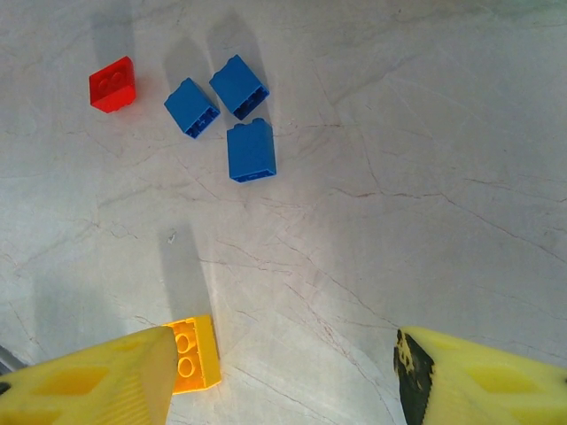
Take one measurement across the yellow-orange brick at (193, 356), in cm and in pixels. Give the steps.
True size ≈ 4.7 cm
Edges: (189, 318), (198, 390)
Size in the image = √((198 - 189)² + (390 - 318)²) = 73 px
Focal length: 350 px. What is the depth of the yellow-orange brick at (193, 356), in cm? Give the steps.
Distance = focal length × true size / size in the image = 350 × 4.7 / 73 = 22.5 cm
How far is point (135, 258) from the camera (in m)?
0.300
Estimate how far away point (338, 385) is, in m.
0.218
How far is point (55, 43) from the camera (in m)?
0.395
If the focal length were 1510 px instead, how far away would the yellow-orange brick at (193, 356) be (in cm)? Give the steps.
Distance = focal length × true size / size in the image = 1510 × 4.7 / 73 = 97.2 cm
